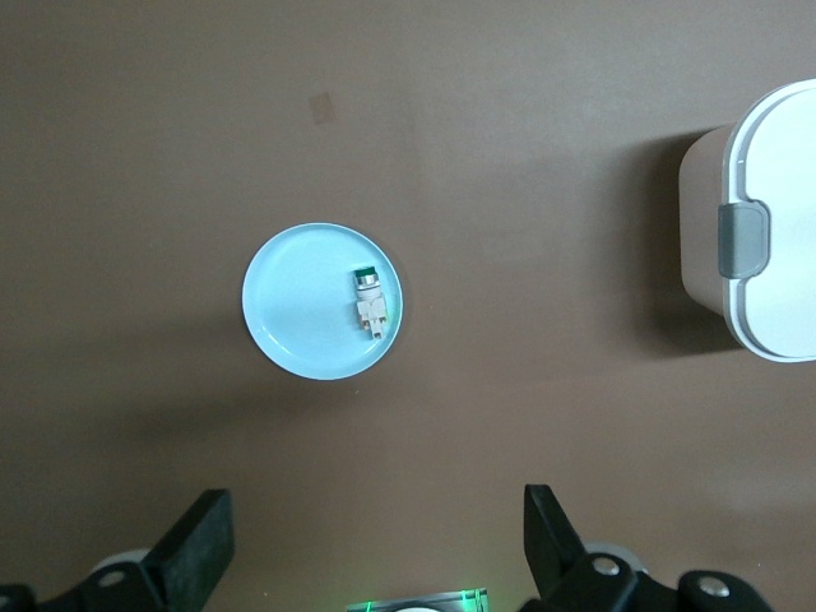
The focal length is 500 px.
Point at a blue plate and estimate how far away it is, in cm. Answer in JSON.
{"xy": [287, 320], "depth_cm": 58.5}
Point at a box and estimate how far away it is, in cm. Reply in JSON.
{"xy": [770, 244], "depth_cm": 41.3}
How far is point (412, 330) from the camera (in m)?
0.59
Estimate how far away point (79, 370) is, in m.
0.60
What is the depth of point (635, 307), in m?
0.58
